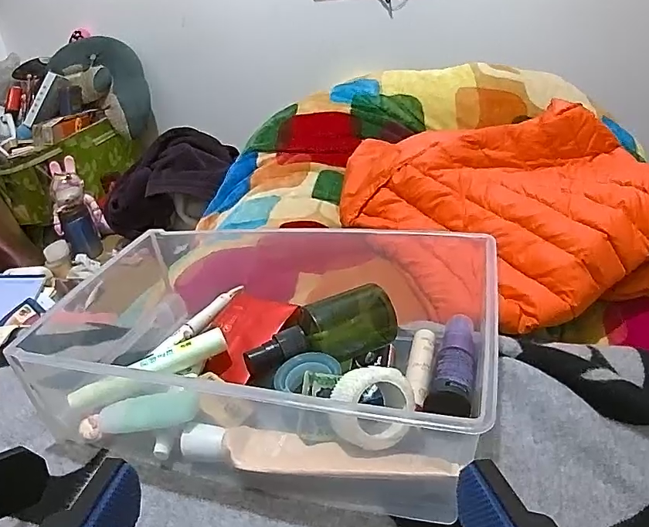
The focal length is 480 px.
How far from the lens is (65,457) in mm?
250

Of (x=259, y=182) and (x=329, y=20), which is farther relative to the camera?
(x=329, y=20)

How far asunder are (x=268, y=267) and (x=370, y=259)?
7.5cm

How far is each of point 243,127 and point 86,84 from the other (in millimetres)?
679

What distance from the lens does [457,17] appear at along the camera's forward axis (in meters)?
1.484

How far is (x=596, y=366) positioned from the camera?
24.8cm

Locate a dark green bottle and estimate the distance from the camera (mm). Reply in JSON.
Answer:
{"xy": [344, 322], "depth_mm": 287}

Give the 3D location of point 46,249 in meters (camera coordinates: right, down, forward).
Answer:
(-0.696, -0.058, 1.065)

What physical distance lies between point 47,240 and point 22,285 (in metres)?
1.142

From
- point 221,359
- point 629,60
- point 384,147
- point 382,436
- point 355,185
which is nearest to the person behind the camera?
point 382,436

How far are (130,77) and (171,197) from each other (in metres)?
1.019

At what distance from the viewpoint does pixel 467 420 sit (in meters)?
0.157

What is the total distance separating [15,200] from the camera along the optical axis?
1.724 m

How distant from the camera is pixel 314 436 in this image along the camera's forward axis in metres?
0.183

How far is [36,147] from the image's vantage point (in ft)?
5.200

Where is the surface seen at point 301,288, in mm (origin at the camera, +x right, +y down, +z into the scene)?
(-16, 18, 338)

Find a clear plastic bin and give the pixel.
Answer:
[487,326]

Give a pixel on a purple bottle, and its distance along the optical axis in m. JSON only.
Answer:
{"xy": [453, 365], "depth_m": 0.250}

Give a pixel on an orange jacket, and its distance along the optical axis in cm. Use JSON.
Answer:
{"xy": [521, 202], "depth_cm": 51.2}

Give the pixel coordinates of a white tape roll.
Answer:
(375,407)

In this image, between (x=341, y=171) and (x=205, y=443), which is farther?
(x=341, y=171)

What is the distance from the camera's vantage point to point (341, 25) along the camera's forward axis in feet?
5.238
